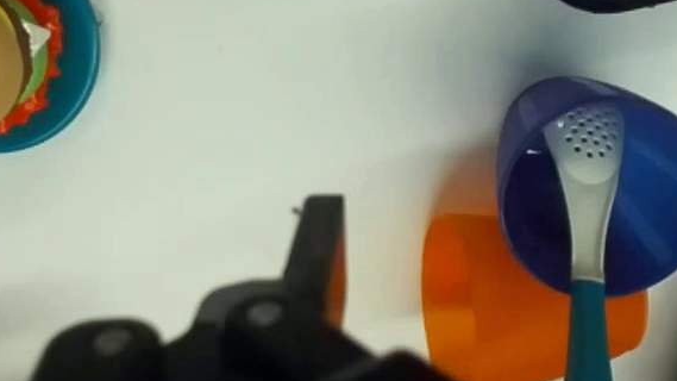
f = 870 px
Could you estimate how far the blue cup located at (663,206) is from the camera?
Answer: 33.2 centimeters
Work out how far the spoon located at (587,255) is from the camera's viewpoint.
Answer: 31.7 centimeters
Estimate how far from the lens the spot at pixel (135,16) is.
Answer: 36.3 centimeters
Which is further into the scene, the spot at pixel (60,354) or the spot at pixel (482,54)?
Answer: The spot at pixel (482,54)
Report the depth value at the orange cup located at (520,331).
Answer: 33.7 centimeters
